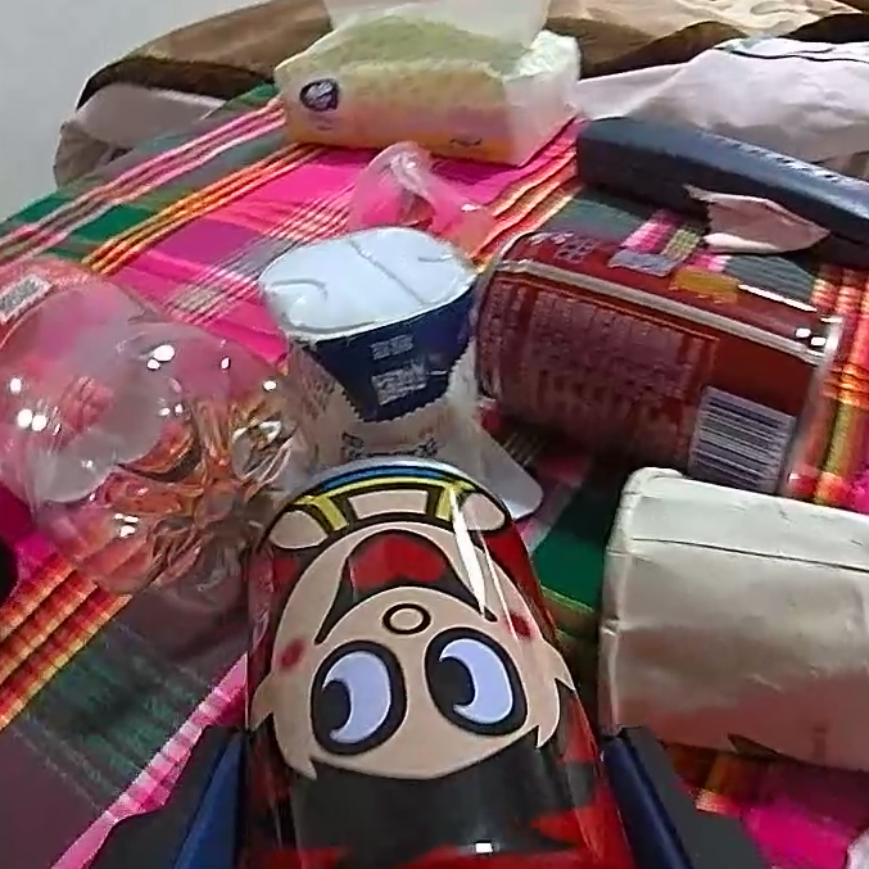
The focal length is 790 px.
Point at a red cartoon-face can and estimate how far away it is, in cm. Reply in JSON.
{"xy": [426, 701], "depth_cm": 9.6}
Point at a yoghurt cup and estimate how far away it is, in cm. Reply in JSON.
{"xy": [388, 342], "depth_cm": 14.7}
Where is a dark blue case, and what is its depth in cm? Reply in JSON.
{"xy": [734, 194], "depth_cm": 27.7}
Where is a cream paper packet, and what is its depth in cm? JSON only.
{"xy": [811, 637], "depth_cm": 12.4}
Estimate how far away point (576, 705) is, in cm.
10.7
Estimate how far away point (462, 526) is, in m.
0.12
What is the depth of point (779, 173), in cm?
27.1
